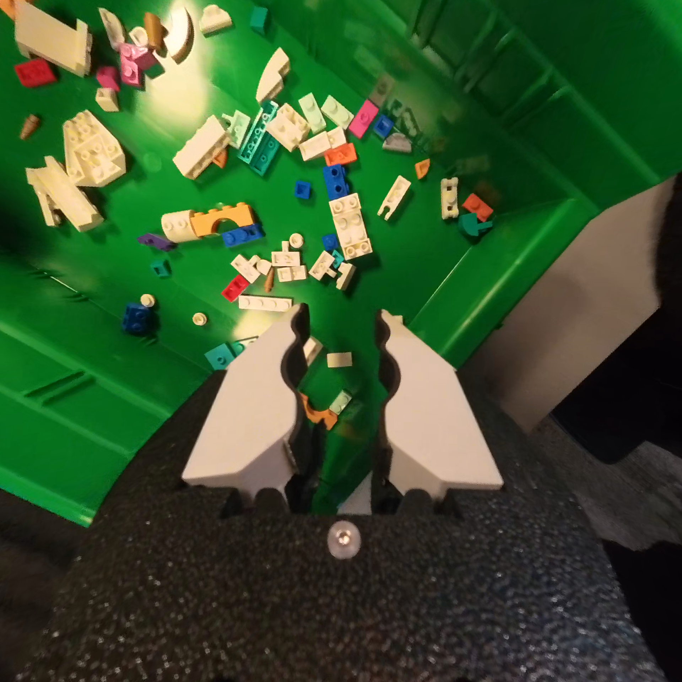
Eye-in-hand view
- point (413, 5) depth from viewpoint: 3.6 inches
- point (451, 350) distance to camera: 5.3 inches
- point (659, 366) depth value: 10.5 inches
